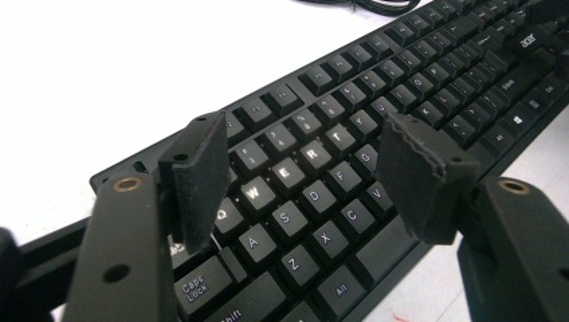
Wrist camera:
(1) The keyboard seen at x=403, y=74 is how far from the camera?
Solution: ~7.7 in.
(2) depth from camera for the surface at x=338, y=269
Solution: ~5.2 in.
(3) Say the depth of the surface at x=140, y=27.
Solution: ~8.7 in.
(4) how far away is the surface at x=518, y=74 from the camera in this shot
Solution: ~8.4 in.
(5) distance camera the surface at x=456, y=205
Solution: ~3.0 in.
